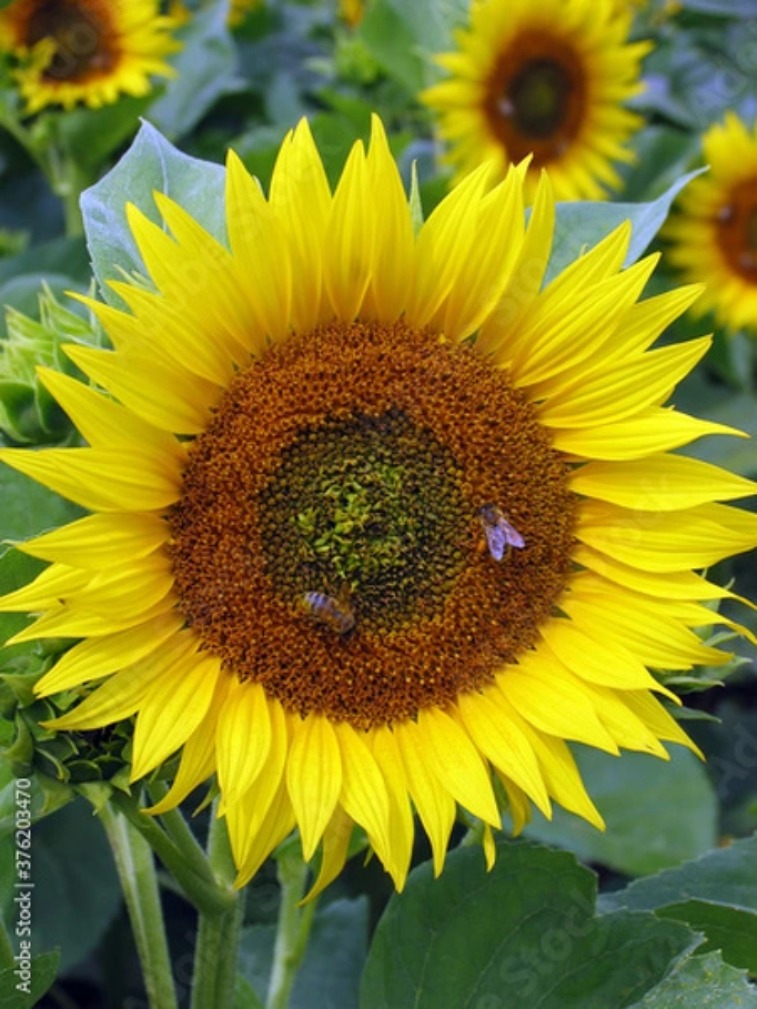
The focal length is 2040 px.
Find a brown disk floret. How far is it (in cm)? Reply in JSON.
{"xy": [369, 522], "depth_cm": 46.8}
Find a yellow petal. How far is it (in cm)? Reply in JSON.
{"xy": [365, 792], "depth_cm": 43.5}
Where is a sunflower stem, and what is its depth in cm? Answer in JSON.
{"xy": [179, 861], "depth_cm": 45.6}
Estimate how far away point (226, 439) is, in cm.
45.8
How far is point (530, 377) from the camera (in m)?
0.468
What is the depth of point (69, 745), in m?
0.428
